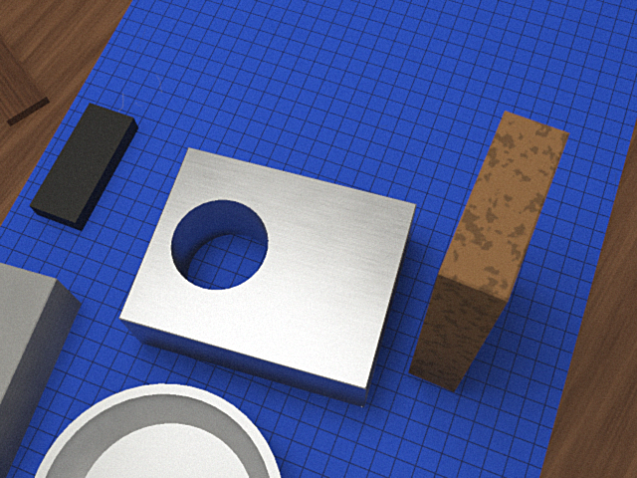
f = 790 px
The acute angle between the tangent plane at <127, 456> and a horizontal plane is 0°.
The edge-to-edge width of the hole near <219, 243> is 1.7 in.
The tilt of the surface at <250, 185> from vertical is 90°.
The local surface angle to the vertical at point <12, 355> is 90°.
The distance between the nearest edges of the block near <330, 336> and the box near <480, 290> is 0.6 in.
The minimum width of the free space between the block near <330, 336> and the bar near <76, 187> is 1.8 in.
